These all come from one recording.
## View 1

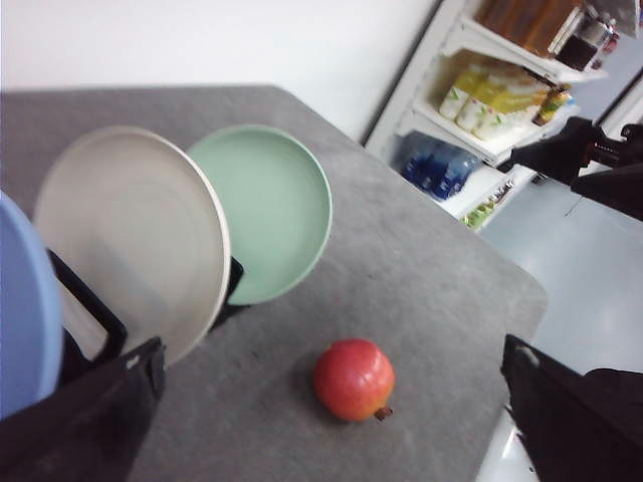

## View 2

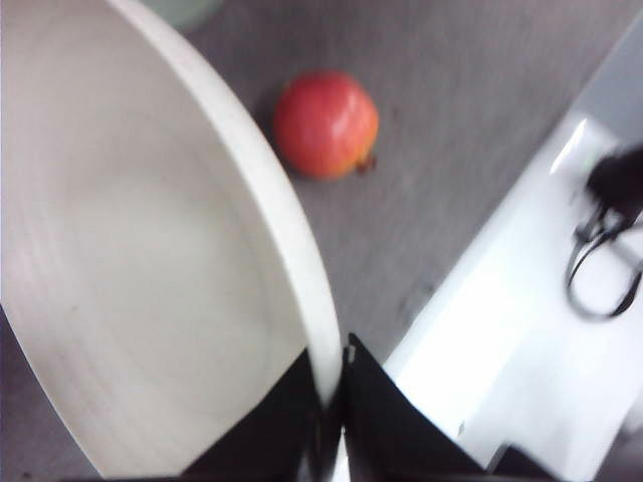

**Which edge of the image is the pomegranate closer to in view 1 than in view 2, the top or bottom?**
bottom

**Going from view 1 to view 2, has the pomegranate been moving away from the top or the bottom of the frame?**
the bottom

